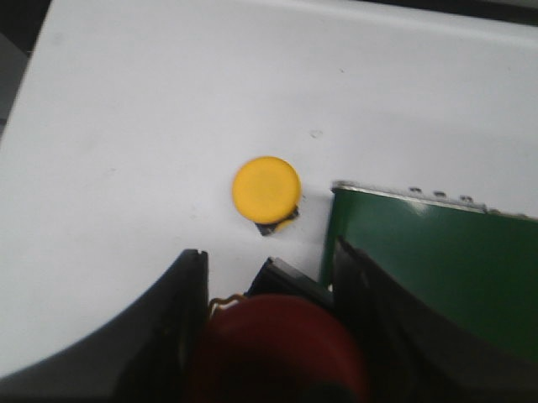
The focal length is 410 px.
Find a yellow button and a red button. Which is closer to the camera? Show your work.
Yellow button: pixel (266, 189), depth ~ 22.3 cm
Red button: pixel (277, 348), depth ~ 9.1 cm
Compare the depths: 9.1 < 22.3
Closer: red button
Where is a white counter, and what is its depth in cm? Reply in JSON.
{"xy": [127, 126], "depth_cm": 31.3}
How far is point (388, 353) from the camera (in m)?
0.084
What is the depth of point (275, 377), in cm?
8.9
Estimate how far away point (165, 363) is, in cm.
8.2
